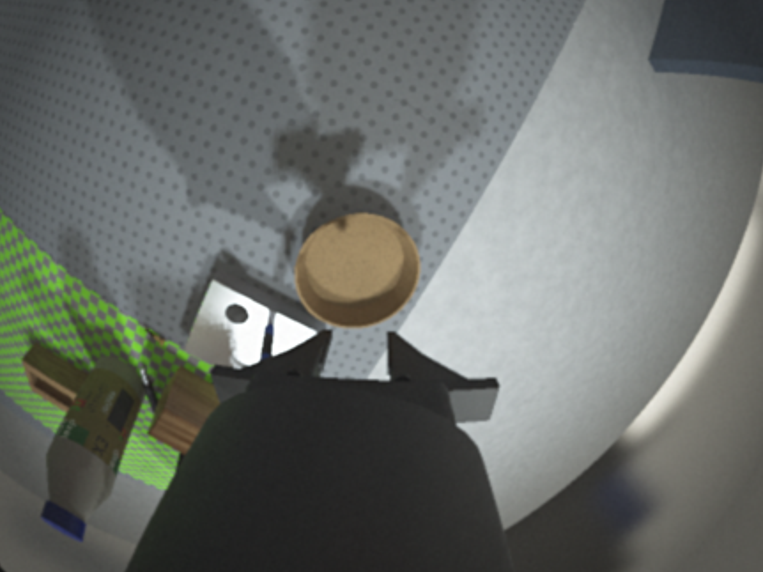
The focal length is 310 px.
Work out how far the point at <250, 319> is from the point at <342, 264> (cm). 6.3
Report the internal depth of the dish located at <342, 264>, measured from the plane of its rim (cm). 1.5
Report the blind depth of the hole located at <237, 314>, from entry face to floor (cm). 1.3
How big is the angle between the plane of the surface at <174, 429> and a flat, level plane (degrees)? 1
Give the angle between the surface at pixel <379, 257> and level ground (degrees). 0
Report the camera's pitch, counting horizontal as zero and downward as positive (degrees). 59
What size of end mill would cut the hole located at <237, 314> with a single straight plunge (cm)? 1.5
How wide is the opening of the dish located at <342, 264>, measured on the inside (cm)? 6.7
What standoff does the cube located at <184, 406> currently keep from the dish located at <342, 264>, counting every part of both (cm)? 10.8
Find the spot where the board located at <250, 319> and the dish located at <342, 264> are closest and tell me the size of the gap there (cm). 1.0
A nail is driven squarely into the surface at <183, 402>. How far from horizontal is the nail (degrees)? 0
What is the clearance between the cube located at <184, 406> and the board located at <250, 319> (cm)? 2.8
